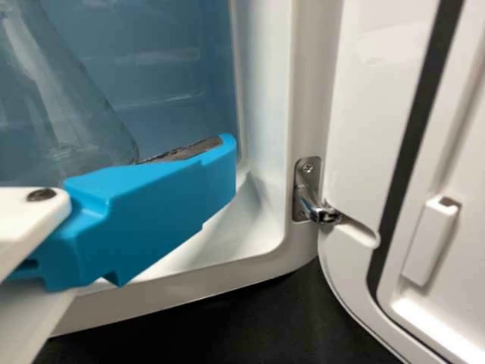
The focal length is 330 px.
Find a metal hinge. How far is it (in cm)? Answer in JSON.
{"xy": [308, 208], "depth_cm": 13.9}
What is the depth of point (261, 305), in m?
0.17
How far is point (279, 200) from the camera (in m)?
0.16
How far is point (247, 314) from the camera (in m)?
0.17
